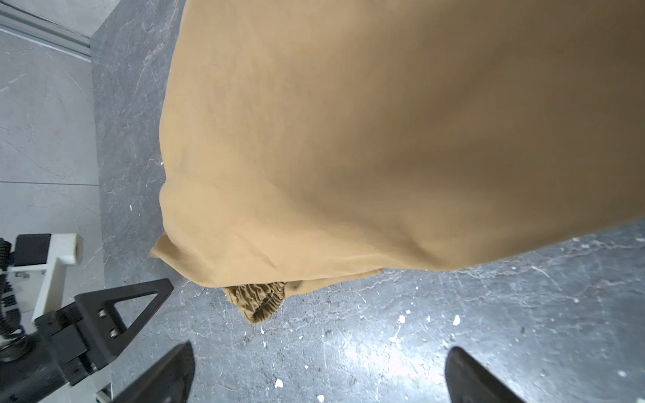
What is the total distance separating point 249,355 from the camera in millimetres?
283

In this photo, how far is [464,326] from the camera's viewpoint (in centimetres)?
16.8

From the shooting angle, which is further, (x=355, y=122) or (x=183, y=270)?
(x=183, y=270)

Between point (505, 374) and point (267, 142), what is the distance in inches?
8.13

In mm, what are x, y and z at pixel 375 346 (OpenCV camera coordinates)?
(42, 108, 202)

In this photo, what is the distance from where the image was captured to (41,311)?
23.8 centimetres

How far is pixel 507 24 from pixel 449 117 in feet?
0.156

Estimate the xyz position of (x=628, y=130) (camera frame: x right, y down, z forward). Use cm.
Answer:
(13.6, -2.9, 11.7)

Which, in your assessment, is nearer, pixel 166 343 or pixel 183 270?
pixel 183 270

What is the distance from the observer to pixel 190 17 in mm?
206

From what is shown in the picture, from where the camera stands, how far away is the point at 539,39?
13.0 centimetres

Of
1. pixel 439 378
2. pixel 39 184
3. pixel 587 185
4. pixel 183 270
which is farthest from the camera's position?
pixel 39 184

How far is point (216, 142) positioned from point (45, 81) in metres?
0.611

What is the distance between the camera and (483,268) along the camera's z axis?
0.162 meters

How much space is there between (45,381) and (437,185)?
35.9cm

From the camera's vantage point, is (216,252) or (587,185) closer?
(587,185)

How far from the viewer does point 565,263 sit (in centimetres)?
14.2

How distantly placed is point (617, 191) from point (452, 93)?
8.5 cm

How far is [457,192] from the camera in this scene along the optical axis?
0.455 ft

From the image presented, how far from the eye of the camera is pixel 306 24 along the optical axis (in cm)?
16.7

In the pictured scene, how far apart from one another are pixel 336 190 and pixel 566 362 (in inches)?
6.17

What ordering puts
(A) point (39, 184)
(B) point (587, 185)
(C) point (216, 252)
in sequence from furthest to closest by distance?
(A) point (39, 184) > (C) point (216, 252) > (B) point (587, 185)

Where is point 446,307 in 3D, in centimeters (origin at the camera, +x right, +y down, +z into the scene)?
(8.4, 6.8, 17.4)
